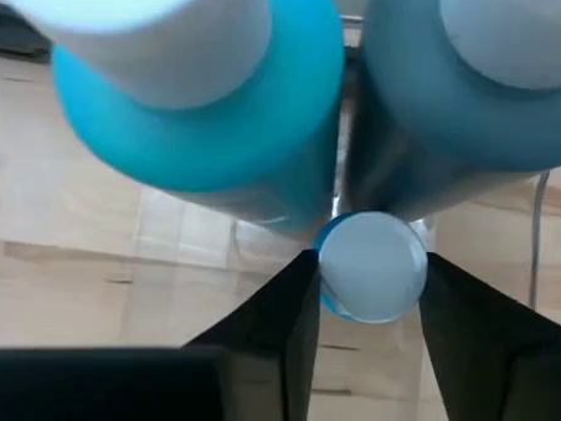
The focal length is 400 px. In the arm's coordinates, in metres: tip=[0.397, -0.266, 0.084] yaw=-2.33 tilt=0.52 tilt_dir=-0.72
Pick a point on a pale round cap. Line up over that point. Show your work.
Pale round cap: pixel (170, 31)
Spot straight below the gripper: (370, 267)
Offset right in the picture ≈ -0.025 m
Offset up in the picture ≈ 0.025 m
Picture right, in the arm's axes = (cos(yaw), sin(yaw)) = (cos(-2.33), sin(-2.33)) = (-0.688, -0.725)
Picture up, in the arm's axes = (-sin(yaw), cos(yaw)) = (0.725, -0.688)
Move = offset right × picture right + offset up × picture up = -0.025 × (-0.688, -0.725) + 0.025 × (0.725, -0.688) = (0.035, 0.001) m
New position = tip + move = (0.397, -0.266) + (0.035, 0.001) = (0.432, -0.265) m
Length of the move = √(0.035² + 0.001²) = 0.035 m
Lined up before the move (within 0.02 m)? 0.035 ≥ 0.02, so no
